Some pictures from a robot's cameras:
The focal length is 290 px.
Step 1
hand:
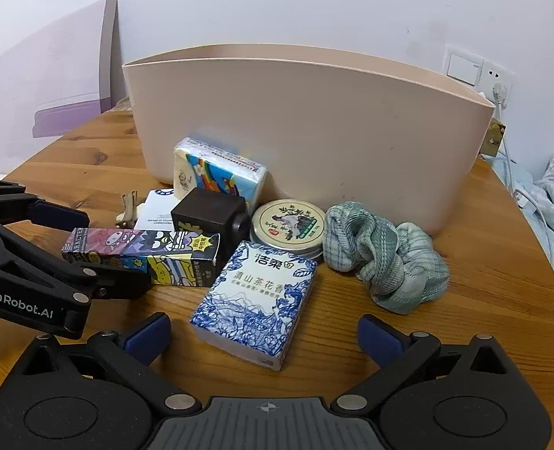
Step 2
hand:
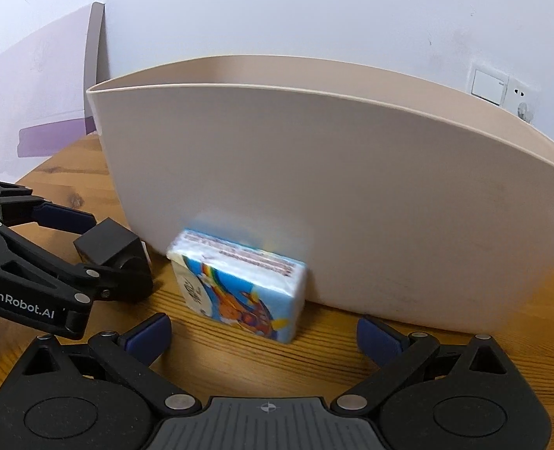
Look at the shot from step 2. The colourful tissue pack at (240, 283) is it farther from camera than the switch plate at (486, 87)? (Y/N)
N.
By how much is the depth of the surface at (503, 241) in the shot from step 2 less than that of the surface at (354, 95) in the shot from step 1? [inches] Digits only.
2.3
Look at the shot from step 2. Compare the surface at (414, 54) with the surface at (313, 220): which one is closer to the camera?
surface at (313, 220)
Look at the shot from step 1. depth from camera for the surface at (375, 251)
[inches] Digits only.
5.2
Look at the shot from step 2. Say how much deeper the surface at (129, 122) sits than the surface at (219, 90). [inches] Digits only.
0.9
